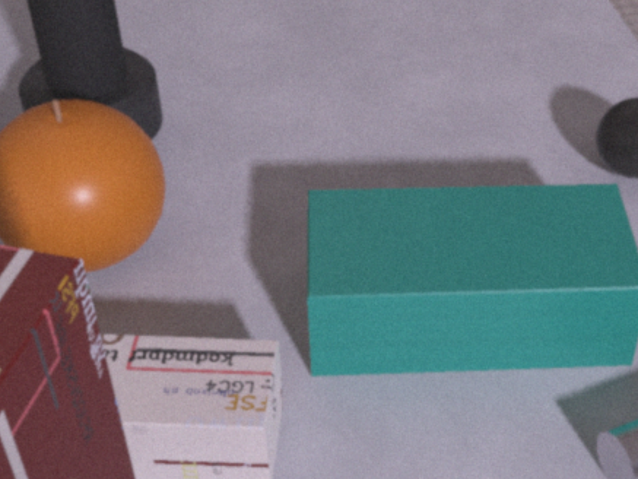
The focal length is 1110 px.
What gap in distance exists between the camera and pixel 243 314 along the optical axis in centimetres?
51.9

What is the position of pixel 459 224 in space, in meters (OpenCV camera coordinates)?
(0.062, -0.007, 0.487)

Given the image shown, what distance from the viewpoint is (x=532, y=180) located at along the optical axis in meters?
0.587

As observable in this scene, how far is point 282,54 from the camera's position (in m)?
0.683

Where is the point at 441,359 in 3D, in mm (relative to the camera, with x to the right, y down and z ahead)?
(54, 53, 482)

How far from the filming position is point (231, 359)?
0.447 metres

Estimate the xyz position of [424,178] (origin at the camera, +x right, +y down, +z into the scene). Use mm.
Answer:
(56, -32, 590)

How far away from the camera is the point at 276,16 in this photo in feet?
2.350

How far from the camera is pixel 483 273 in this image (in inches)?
18.21

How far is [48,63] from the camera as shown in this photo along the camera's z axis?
0.585m

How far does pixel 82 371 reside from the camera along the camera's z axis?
302mm

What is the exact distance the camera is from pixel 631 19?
6.529 ft
